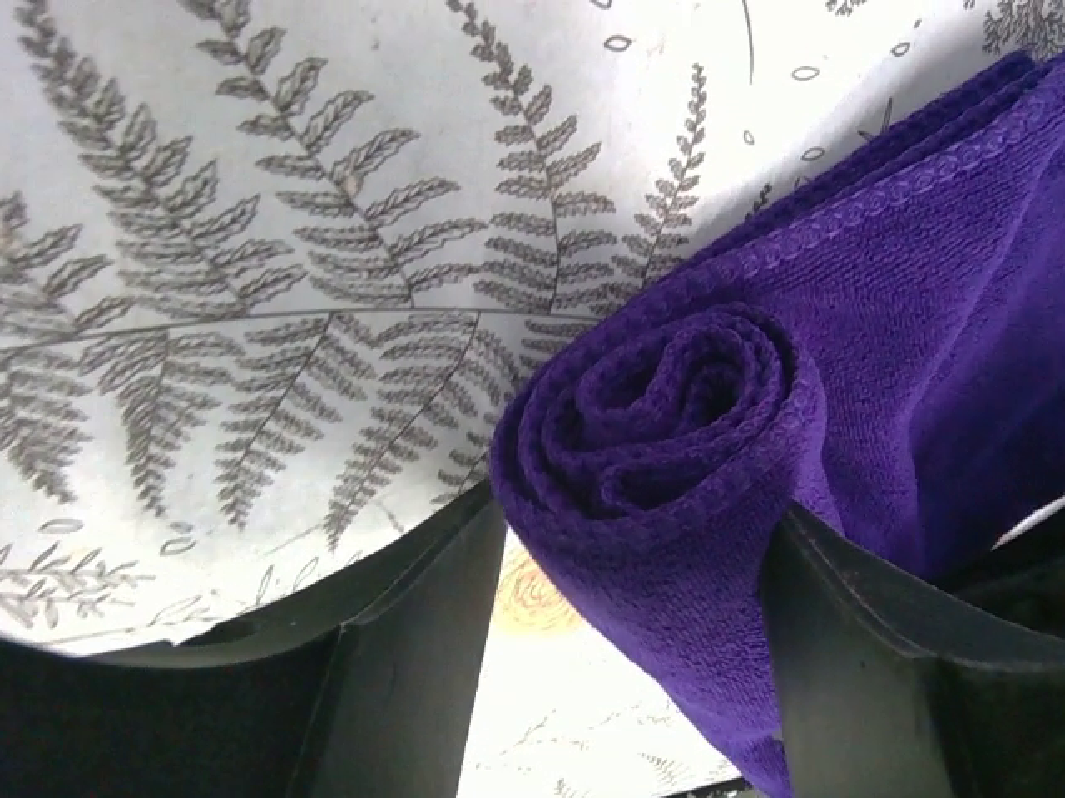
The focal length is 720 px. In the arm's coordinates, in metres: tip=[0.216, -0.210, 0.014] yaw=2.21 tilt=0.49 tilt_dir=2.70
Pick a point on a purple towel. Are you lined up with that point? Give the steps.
Purple towel: at (854, 369)
Where the gripper would land: (626, 500)
Gap right in the image ≈ 0.052 m
Gap up in the image ≈ 0.020 m
Image right, in the arm's axes = (cos(yaw), sin(yaw)) = (cos(2.21), sin(2.21)) = (-0.597, 0.803)
Image up, in the arm's axes = (-sin(yaw), cos(yaw)) = (-0.803, -0.597)
Move = gap right × image right + gap up × image up = 0.052 × (-0.597, 0.803) + 0.020 × (-0.803, -0.597) = (-0.047, 0.030) m
New position = tip + move = (0.216, -0.210) + (-0.047, 0.030) = (0.169, -0.180) m
Length of the move = √((-0.047)² + 0.030²) = 0.056 m
Lined up (within 0.02 m)? 0.056 ≥ 0.02, so no
